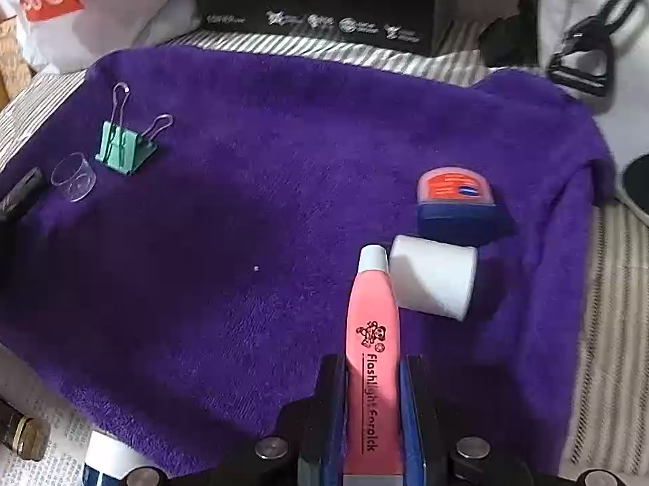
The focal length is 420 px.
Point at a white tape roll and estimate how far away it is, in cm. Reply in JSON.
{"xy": [434, 282], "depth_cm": 15.4}
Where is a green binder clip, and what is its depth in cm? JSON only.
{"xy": [122, 150], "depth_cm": 21.3}
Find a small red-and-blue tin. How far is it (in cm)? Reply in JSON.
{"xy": [455, 201], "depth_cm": 17.4}
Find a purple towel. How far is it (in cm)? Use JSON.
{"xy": [262, 207], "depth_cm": 20.1}
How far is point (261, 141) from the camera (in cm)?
22.6
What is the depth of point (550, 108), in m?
0.184
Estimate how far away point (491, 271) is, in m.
0.178
